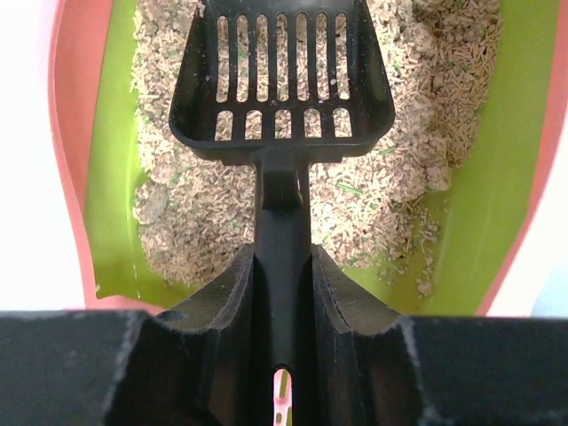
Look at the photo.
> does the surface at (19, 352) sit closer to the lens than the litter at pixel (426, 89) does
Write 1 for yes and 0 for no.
1
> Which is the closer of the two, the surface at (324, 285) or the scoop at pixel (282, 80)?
the surface at (324, 285)
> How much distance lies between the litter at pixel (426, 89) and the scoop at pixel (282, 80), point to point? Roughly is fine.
0.12 m
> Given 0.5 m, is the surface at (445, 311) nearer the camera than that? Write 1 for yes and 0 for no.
1
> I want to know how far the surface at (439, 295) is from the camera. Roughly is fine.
0.25 m
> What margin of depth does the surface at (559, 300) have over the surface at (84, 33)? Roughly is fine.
0.06 m
